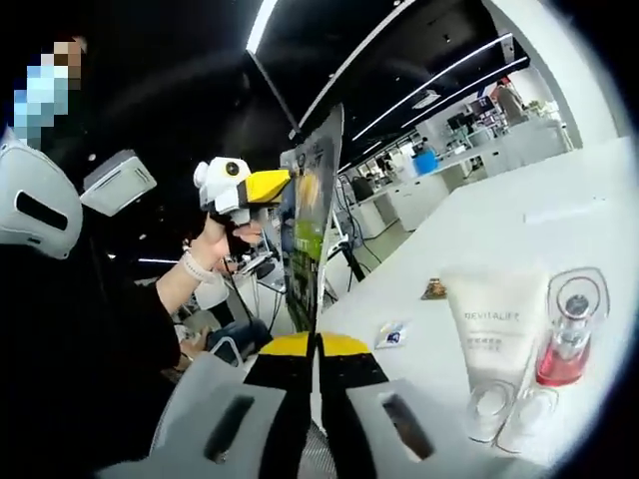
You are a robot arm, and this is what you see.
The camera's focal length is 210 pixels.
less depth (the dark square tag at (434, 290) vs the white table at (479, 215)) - the dark square tag
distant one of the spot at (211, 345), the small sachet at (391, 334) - the spot at (211, 345)
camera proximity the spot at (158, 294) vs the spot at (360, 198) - the spot at (158, 294)
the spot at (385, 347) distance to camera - 29.8 cm
